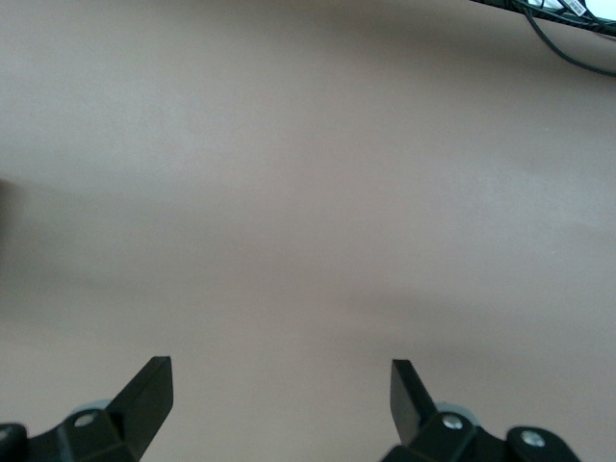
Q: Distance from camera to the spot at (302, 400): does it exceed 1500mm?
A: nope
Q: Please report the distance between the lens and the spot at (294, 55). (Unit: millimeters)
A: 549mm
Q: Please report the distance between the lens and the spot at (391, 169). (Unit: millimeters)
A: 568mm
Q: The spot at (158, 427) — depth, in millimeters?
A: 133mm
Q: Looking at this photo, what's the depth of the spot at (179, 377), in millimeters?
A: 586mm
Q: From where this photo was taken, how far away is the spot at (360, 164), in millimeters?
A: 566mm
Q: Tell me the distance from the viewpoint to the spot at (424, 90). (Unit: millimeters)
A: 559mm
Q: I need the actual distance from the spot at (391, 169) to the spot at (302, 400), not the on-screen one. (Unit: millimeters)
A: 391mm
